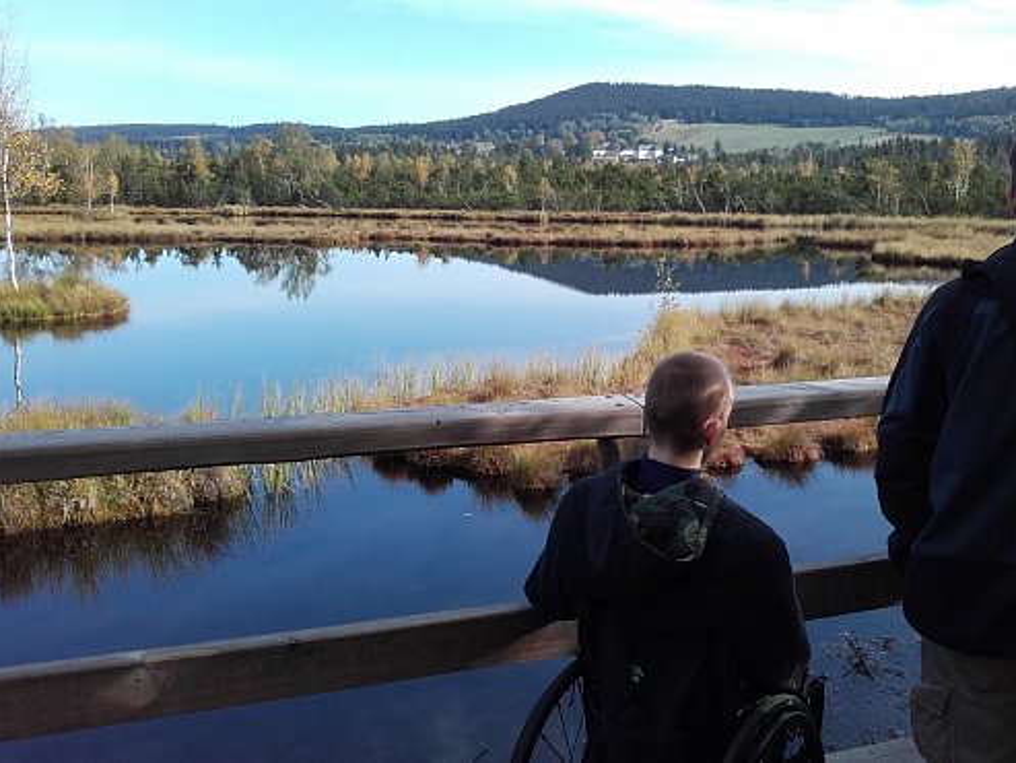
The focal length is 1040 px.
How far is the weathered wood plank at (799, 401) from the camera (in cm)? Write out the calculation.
Edges: (734, 407), (885, 396)
True size ≈ 35.5 cm
Size in the image = √((885 − 734)² + (407 − 396)²) = 151 px
Distance from the camera = focal length × true size / size in the image = 1040 × 35.5 / 151 = 244.5 cm
